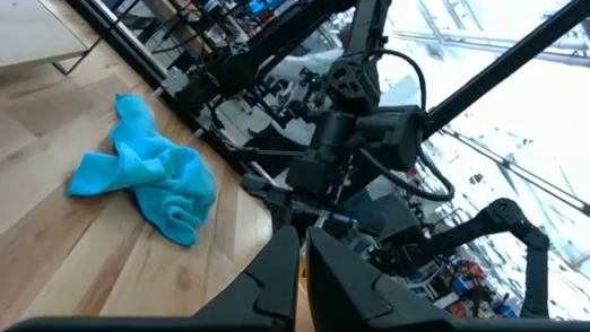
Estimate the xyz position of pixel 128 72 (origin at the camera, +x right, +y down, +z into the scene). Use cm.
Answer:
(-29.9, -16.7, 64.3)

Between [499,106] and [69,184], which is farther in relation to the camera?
[499,106]

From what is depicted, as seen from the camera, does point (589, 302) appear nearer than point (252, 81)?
No

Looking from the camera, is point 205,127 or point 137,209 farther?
point 205,127

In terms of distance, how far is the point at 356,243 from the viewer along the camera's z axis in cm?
42.6

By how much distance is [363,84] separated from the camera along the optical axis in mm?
493

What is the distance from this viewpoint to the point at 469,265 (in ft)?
12.748

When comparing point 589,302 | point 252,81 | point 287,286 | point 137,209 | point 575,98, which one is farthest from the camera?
point 589,302

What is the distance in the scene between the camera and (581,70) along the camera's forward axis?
326.2cm

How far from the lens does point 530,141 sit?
432.8 cm

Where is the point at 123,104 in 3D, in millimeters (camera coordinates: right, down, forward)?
(-243, -87, 506)

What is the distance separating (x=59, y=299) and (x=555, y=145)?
4.795 metres

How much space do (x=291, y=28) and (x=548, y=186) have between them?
4.542m

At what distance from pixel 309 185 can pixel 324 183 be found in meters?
0.019

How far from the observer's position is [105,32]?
63.6 cm

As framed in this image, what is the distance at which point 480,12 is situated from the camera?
402.5 cm

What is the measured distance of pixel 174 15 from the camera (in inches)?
67.36

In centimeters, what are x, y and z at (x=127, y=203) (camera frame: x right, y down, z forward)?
(-18.0, 4.1, 38.0)

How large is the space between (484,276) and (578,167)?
57.64 inches

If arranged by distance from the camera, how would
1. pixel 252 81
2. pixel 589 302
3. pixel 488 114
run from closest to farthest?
1. pixel 252 81
2. pixel 589 302
3. pixel 488 114

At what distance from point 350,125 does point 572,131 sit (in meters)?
4.176

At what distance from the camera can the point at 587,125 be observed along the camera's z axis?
3529 millimetres

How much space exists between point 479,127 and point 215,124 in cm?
474.5
